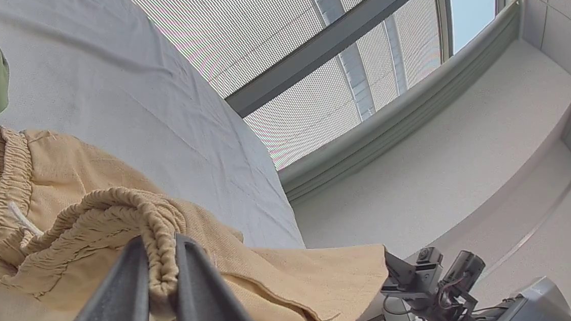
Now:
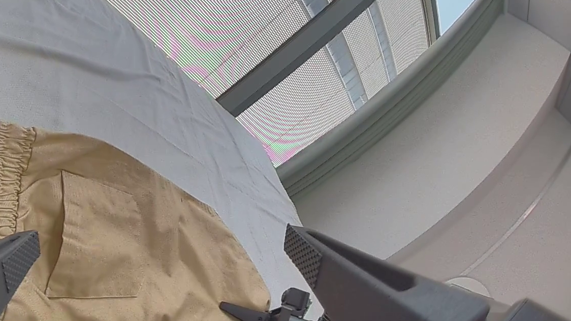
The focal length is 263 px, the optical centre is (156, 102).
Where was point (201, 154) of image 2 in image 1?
[207, 150]
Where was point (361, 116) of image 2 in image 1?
[367, 128]
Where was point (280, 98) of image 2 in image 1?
[288, 103]
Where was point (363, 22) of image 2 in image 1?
[378, 34]
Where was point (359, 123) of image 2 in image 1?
[365, 135]
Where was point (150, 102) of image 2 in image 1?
[161, 96]
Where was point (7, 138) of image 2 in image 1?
moved
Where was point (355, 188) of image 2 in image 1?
[355, 200]
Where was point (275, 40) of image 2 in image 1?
[288, 45]
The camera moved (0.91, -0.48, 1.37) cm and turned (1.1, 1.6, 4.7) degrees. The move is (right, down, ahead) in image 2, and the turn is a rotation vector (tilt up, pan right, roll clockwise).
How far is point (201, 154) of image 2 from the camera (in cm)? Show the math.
Match in image 1: (207, 150)
Lens distortion: small
Without the rotation = (207, 150) rotated by (-1.1, -1.6, -4.7) degrees = (204, 151)
Shift in x = 204 - 201 = 3 px, too small to triangulate
Depth by eye ≈ 71.0 cm
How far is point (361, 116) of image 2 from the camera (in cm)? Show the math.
Match in image 1: (367, 128)
Lens distortion: too large to triangulate
Depth by eye ≈ 154.6 cm
